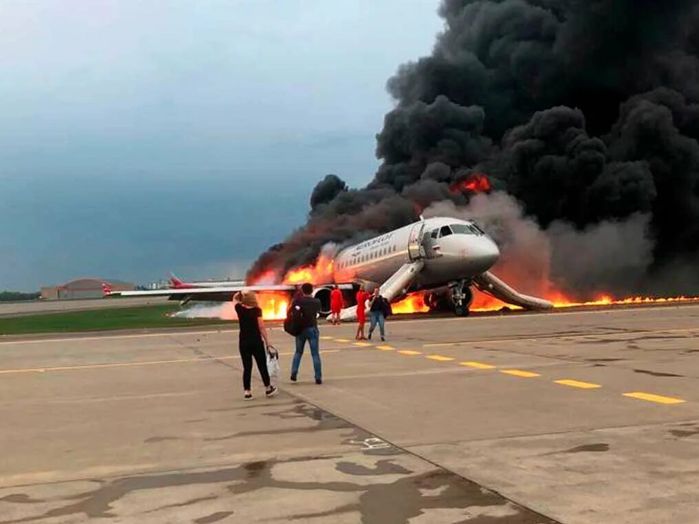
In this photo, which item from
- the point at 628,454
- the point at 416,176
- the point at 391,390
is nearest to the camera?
the point at 628,454

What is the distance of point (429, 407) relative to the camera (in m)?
8.50

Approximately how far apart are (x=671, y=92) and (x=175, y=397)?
1593 inches

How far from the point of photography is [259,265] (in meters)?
46.4

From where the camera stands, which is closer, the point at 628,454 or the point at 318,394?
the point at 628,454

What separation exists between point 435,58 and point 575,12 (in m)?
9.41

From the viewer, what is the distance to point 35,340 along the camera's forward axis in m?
22.8

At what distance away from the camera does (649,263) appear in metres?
43.1

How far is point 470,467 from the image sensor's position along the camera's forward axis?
18.9ft

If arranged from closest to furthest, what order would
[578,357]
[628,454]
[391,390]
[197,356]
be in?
[628,454] → [391,390] → [578,357] → [197,356]

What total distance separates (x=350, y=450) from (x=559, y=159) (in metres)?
36.2

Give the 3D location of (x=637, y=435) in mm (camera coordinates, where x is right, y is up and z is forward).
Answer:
(2648, -1597, 6707)

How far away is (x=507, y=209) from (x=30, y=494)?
3559 cm

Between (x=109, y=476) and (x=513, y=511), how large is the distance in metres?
3.25

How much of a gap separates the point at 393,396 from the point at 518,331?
11358 mm

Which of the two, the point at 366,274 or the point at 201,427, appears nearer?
the point at 201,427

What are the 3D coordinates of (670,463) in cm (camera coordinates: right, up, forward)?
(251, -158, 570)

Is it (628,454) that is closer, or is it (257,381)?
(628,454)

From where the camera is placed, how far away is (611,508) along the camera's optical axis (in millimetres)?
4700

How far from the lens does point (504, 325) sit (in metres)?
22.6

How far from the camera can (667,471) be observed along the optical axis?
5.46 meters

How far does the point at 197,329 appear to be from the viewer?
85.9 feet

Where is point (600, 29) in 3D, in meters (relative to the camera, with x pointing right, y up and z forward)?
(15.26, 14.10, 44.30)
